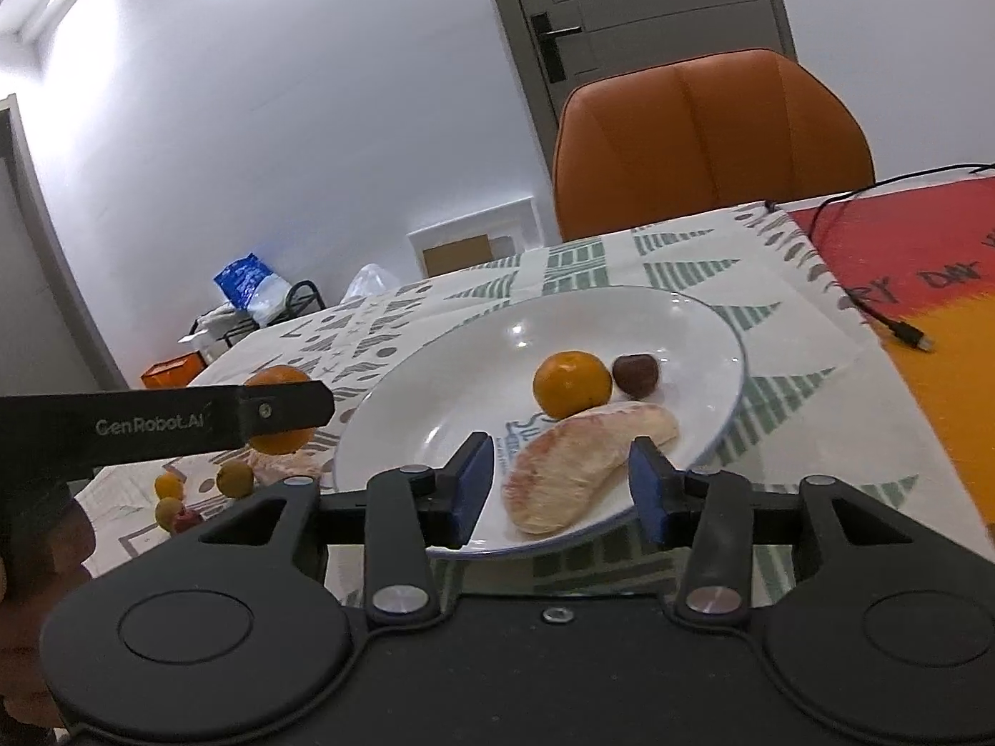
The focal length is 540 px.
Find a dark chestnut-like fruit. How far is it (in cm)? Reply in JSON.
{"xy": [637, 374], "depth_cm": 26.9}
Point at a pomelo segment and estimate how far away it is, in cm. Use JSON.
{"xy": [587, 465], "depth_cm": 22.2}
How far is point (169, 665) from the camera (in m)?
0.036
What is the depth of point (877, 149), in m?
1.156
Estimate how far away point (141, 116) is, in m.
1.672
